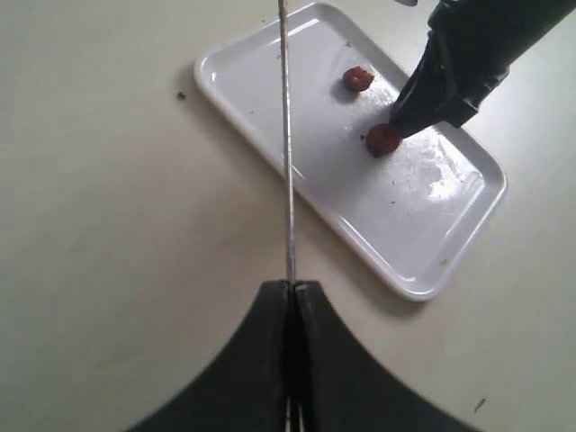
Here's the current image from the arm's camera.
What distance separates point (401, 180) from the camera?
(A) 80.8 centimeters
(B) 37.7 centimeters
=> B
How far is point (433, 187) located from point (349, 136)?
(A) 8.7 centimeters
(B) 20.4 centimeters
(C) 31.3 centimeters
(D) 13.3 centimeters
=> A
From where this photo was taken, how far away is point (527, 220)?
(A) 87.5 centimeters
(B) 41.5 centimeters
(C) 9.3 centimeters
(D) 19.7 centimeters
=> B
